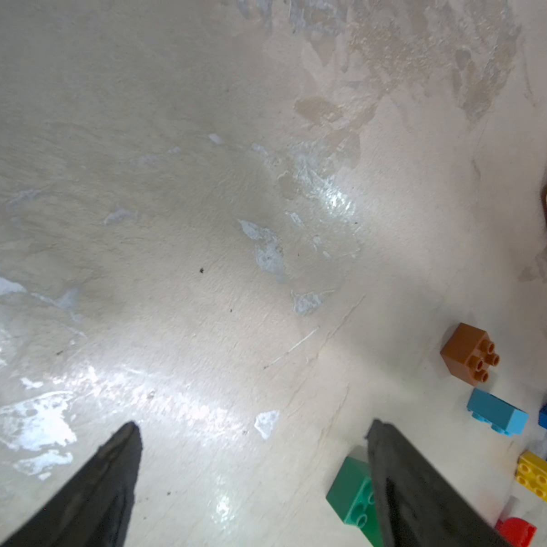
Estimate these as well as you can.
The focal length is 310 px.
Question: What left-right and up-down translation of the end effector aligns it with the yellow brick near x=538, y=475, leaving depth alone (cm)?
Answer: 30.0 to the right and 25.2 down

Question: From the jaws, how far left or right is the orange-brown brick near x=468, y=354 (cm)?
Answer: 15.4 to the right

Question: What distance along the pointing axis separates the jaws from the orange-brown brick near x=468, y=354 (cm)? Number only.
Answer: 11.2

